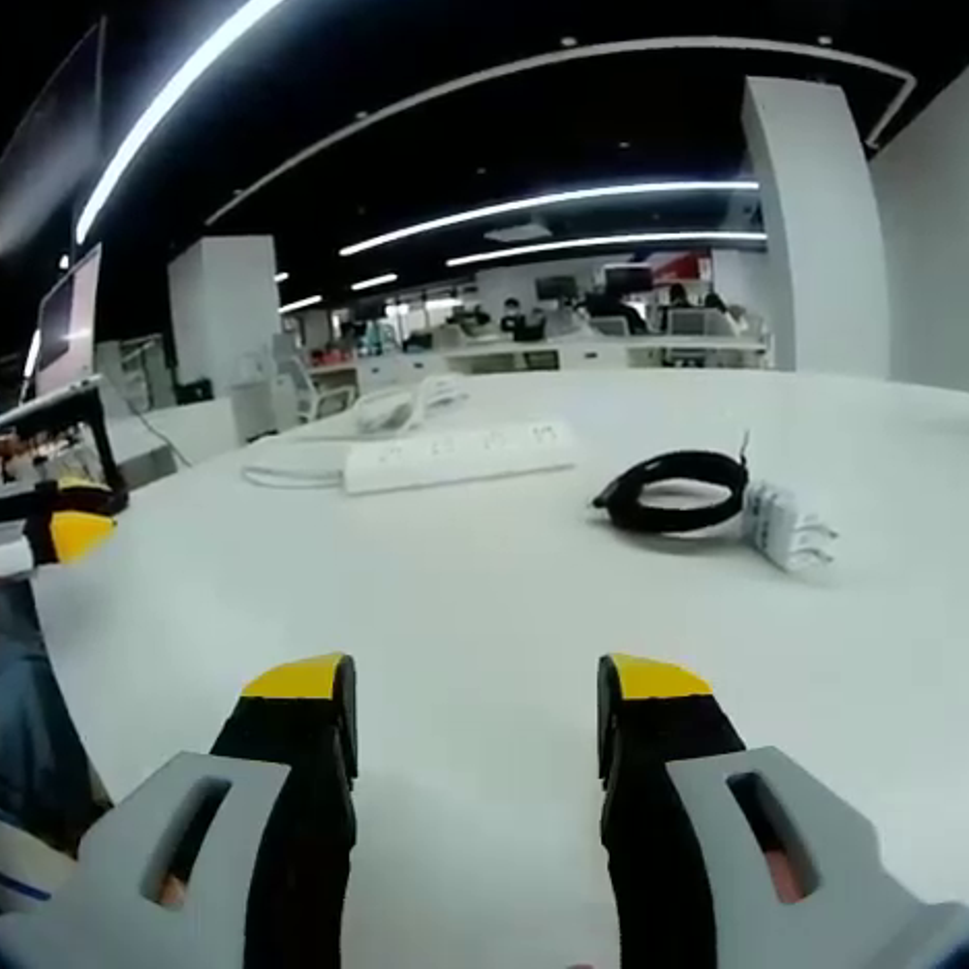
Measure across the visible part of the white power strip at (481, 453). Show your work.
True size ≈ 20.8 cm
Endpoints: (343, 470), (575, 442)
Size in pixels = √((575 − 343)² + (470 − 442)²) = 234 px
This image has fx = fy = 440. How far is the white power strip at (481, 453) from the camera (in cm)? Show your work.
Depth = focal length × true size ÷ size in pixels = 440 × 20.8 ÷ 234 = 39.1 cm
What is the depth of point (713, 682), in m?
0.134
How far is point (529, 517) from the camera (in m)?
0.299
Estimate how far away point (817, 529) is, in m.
0.166
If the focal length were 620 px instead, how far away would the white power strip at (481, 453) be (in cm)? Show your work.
Depth = focal length × true size ÷ size in pixels = 620 × 20.8 ÷ 234 = 55.1 cm
